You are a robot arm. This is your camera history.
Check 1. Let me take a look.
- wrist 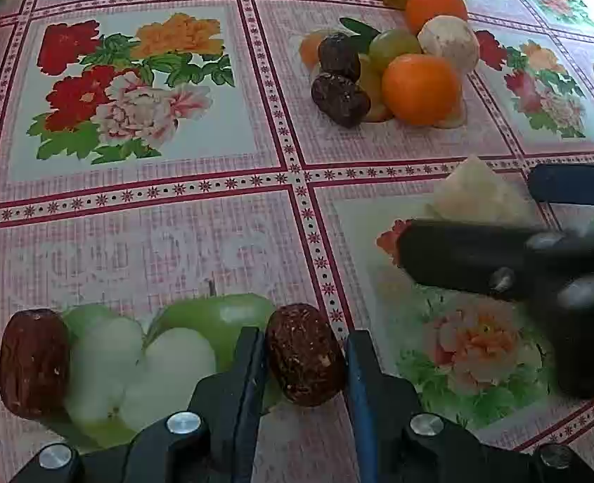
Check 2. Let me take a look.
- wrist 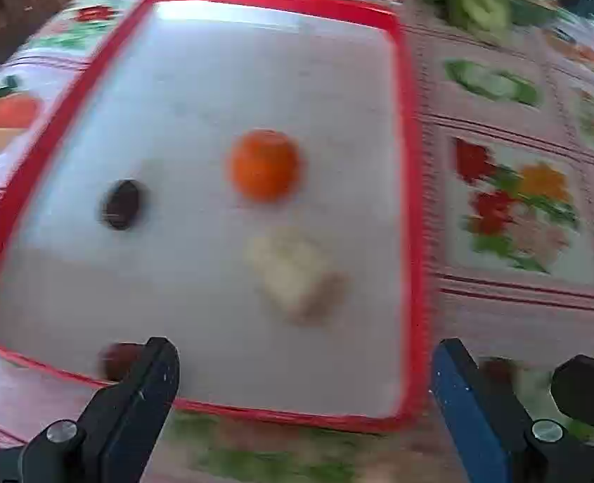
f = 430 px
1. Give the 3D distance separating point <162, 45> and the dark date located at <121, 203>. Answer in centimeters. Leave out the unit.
16.4
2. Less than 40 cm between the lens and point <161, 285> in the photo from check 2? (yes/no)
yes
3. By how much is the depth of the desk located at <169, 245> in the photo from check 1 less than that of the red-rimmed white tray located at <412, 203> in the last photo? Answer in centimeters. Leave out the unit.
6.2
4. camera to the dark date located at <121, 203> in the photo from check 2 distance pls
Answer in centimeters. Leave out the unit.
19.8
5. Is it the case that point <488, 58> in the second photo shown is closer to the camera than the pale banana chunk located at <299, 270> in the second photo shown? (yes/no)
no
